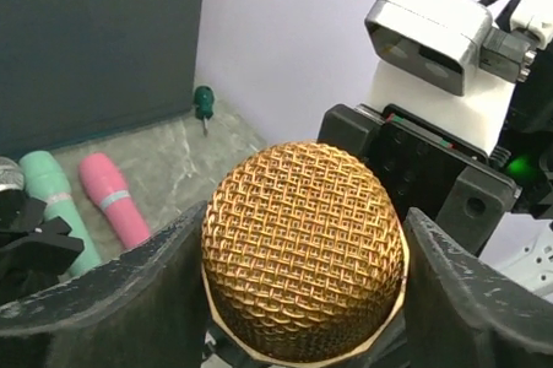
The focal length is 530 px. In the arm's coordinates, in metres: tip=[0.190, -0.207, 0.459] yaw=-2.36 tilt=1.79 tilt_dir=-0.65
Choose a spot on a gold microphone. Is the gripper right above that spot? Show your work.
Gold microphone: pixel (303, 243)
Going straight down, the gripper lands: below the image
Gap right in the image: about -0.009 m
Gap up in the image: about -0.028 m, ignoring height (the point only appears above the landing spot because of the viewpoint)
Image right, in the arm's axes = (cos(yaw), sin(yaw)) = (cos(-2.36), sin(-2.36)) = (-0.710, -0.704)
Image up, in the arm's axes = (-sin(yaw), cos(yaw)) = (0.704, -0.710)
Move = gap right * image right + gap up * image up = -0.009 * (-0.710, -0.704) + (-0.028) * (0.704, -0.710) = (-0.013, 0.026) m
New position = tip + move = (0.190, -0.207) + (-0.013, 0.026) = (0.177, -0.181) m
Distance to move = sqrt((-0.013)^2 + 0.026^2) = 0.029 m
Lined up (within 0.02 m)? 0.029 >= 0.02, so no
